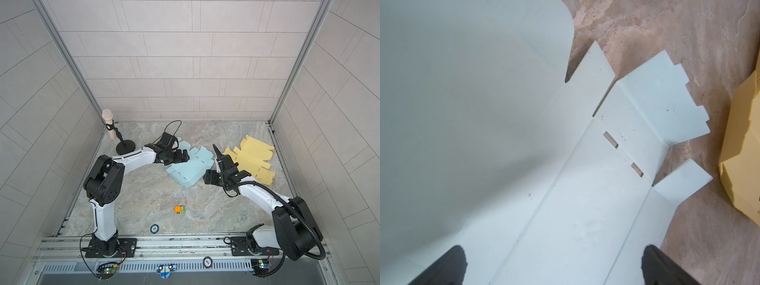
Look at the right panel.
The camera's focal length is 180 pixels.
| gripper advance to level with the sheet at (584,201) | 2.5 inches. |
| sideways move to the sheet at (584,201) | Right by 1.1 inches. |
